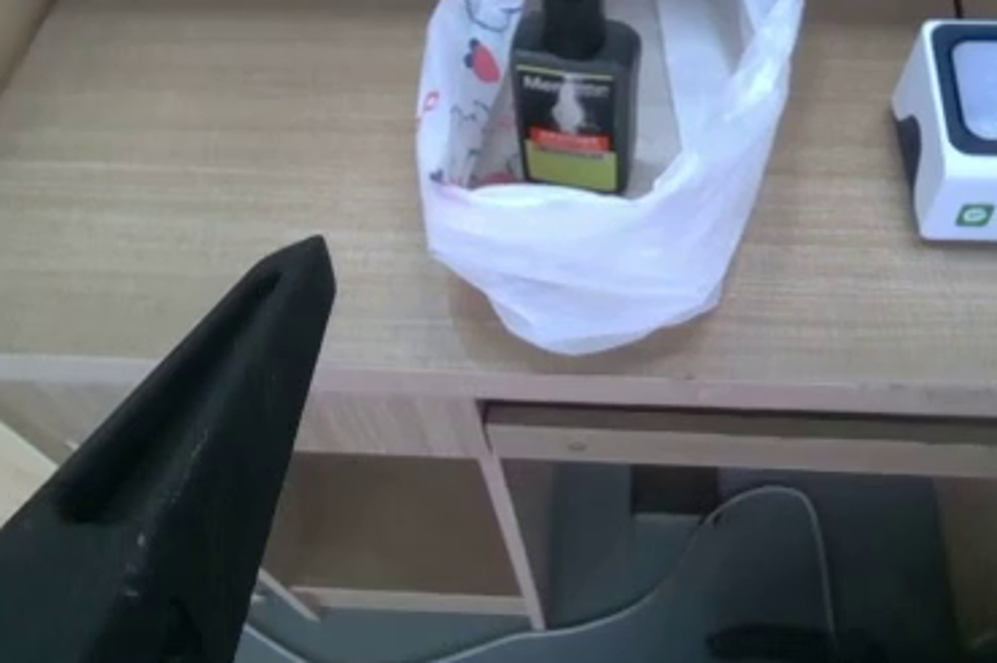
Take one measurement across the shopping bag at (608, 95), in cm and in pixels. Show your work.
Actual span ~ 18.8 cm
Edges: (423, 65), (780, 123)
Span in pixels = sqrt((780 - 423)**2 + (123 - 65)**2) = 362 px
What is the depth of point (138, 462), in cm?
9.1
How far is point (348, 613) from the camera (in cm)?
107.3
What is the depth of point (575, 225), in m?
0.390
